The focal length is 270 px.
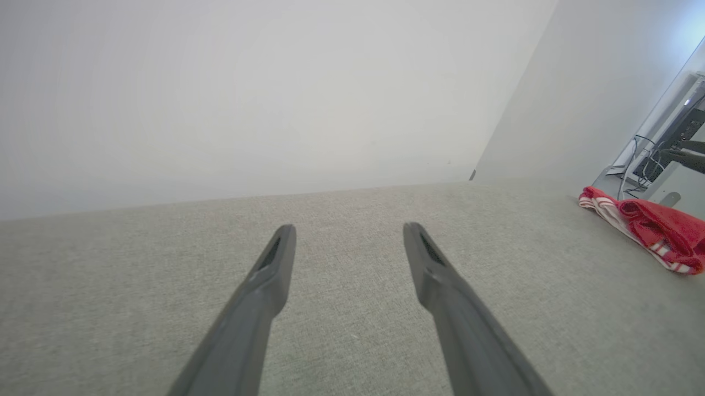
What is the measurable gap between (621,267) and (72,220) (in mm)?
565

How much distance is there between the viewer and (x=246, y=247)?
23.3 centimetres

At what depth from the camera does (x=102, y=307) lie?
175 mm

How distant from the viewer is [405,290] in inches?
8.47

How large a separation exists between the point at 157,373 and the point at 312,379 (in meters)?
0.09

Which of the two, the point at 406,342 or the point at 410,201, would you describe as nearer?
the point at 406,342

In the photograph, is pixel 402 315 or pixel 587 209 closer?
pixel 402 315

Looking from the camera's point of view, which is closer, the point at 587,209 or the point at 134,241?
the point at 134,241

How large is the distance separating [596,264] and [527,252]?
8.2 cm

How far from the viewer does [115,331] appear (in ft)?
0.54

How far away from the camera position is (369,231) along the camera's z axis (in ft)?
0.89

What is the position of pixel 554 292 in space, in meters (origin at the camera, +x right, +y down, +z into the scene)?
(0.188, 0.094, 0.235)

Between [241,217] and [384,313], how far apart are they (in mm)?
162

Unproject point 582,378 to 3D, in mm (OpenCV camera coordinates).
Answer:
(165, 133, 174)

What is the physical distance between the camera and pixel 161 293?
0.619 ft

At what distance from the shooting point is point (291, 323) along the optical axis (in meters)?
0.18

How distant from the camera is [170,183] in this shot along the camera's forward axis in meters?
0.38
